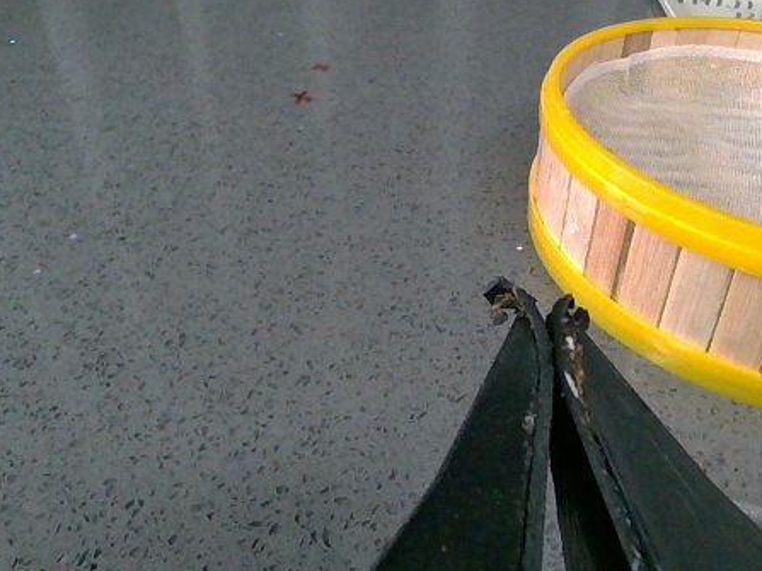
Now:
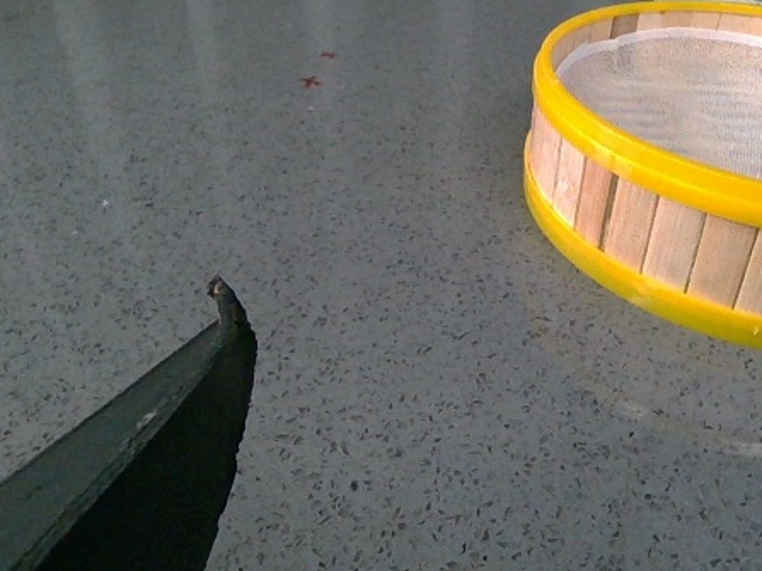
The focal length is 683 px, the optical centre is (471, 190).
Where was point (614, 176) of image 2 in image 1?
[630, 222]
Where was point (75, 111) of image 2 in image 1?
[49, 129]
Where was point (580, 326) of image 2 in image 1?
hidden
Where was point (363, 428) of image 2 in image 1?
[348, 513]
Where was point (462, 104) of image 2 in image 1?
[462, 124]
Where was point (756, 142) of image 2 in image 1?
out of view
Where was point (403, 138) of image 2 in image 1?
[398, 163]
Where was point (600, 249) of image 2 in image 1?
[613, 299]
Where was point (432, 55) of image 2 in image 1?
[431, 68]
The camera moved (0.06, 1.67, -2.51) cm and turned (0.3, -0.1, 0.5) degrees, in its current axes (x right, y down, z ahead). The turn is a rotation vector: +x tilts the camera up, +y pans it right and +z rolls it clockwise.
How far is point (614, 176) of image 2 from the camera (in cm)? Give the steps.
Same point in image 1: (630, 222)
Lens distortion: small
Corrected for the turn = (630, 222) rotated by (-0.3, 0.1, -0.5) degrees = (632, 224)
Parallax in y = 224 - 176 = 48 px
Pixels from centre = 224 - 190 = 34 px
Depth = (focal length * move down - pixels from centre * move ahead) / parallax = (683 * 1.67 - 34 * (-2.51)) / 48 = (1140.61 - (-85.34)) / 48 = 1225.95 / 48 = 25.5 cm
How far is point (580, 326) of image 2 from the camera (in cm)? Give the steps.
Same point in image 1: hidden, so can't triangulate
Depth by eye: about 25.6 cm
